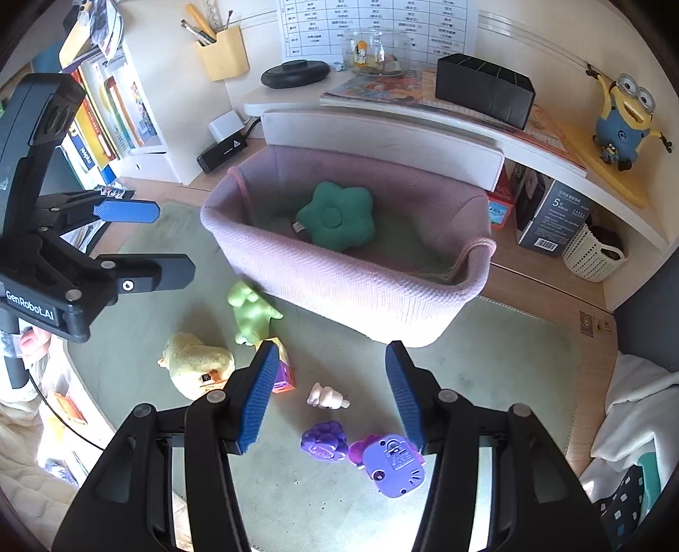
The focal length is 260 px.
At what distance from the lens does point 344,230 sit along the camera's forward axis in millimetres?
241

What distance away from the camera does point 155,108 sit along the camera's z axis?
26.6 cm

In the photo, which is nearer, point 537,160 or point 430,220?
point 537,160

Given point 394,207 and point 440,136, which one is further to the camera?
point 394,207

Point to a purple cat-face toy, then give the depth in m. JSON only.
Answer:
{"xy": [393, 465], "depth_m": 0.149}

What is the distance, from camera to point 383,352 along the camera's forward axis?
23.5cm

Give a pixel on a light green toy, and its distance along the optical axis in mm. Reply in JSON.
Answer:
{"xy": [251, 314], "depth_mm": 214}

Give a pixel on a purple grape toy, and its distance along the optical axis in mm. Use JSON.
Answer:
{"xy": [325, 442], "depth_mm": 164}

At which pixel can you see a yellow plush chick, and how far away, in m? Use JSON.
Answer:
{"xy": [193, 361], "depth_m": 0.184}

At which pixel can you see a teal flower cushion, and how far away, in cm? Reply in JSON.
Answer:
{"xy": [335, 217], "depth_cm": 24.1}

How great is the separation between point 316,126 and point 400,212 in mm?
117

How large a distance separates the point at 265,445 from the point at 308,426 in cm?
4.6

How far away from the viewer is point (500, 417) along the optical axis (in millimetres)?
62

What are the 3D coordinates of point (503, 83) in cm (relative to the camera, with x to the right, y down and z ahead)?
(13.5, -15.8, 13.5)

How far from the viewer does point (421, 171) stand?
215 millimetres

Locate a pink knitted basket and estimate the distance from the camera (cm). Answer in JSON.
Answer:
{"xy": [352, 285], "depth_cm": 16.6}

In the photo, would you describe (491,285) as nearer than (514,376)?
No

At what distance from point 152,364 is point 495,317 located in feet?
1.189

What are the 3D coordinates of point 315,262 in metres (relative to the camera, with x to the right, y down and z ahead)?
(-0.015, -0.009, 0.164)

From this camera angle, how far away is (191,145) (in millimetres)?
365

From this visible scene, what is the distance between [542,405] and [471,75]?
30.6 cm

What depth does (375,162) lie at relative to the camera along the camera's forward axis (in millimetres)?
228

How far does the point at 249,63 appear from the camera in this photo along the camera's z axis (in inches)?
12.41
